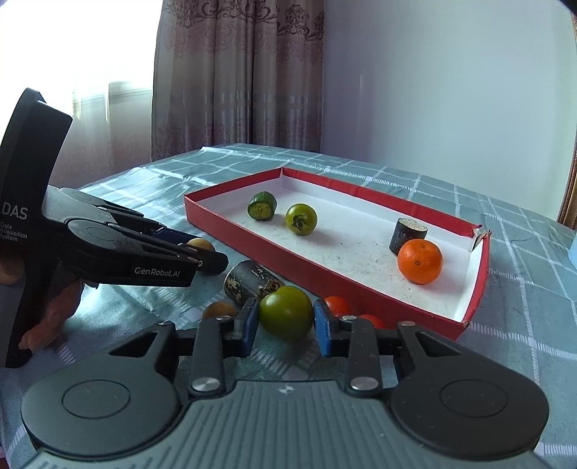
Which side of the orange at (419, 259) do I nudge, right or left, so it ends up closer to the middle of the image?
Right
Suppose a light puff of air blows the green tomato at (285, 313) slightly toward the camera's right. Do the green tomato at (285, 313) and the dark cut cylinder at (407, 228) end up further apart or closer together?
Closer together
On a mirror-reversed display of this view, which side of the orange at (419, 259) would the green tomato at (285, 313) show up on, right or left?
Right
